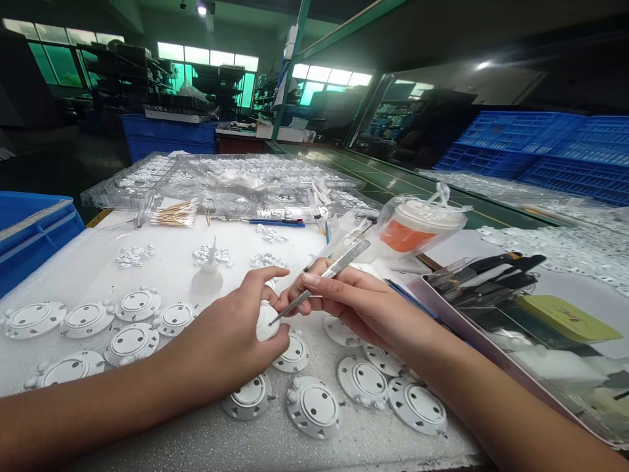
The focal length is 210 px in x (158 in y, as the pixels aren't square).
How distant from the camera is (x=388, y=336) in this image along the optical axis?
0.579ft

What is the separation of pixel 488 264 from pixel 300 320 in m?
0.252

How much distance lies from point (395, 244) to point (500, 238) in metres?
0.354

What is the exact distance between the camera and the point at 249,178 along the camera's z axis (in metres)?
0.402

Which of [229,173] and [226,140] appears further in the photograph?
[226,140]

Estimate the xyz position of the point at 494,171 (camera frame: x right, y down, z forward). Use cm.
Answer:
(100.8, -51.1, 164.2)

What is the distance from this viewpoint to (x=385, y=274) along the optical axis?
368mm

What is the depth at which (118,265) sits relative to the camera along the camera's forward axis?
0.200 metres

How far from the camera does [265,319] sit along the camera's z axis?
16.7 cm

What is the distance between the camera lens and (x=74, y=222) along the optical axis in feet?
0.796

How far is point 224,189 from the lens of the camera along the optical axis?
389 millimetres

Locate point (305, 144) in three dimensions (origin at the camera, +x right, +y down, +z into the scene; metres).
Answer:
(-0.082, -1.007, 1.770)

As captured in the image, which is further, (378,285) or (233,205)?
(233,205)

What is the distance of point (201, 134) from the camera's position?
132.1 cm

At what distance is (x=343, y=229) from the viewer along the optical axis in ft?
1.283

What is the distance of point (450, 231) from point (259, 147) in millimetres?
1755

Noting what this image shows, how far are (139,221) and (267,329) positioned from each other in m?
0.312

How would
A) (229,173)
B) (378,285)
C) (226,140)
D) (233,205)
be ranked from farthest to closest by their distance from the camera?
1. (226,140)
2. (229,173)
3. (233,205)
4. (378,285)

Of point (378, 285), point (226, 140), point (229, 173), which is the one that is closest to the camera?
point (378, 285)

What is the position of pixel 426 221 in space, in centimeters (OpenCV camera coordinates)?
(14.0, -2.7, 34.3)

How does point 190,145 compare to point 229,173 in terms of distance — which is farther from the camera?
point 190,145

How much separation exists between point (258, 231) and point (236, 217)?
0.203 feet

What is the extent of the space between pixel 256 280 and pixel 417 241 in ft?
0.962
